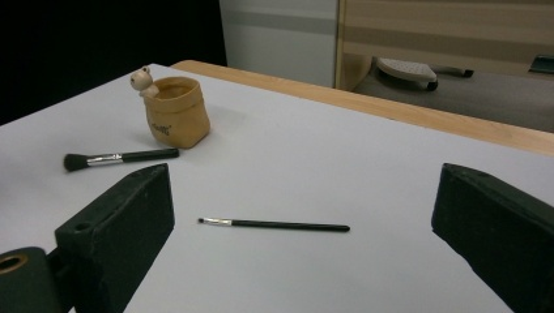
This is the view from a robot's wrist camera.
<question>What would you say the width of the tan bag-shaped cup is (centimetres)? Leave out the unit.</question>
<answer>7.5</answer>
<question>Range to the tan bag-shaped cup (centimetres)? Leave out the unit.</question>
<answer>35.3</answer>
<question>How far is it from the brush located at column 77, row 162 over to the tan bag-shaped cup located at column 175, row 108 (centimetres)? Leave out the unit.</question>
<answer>14.8</answer>
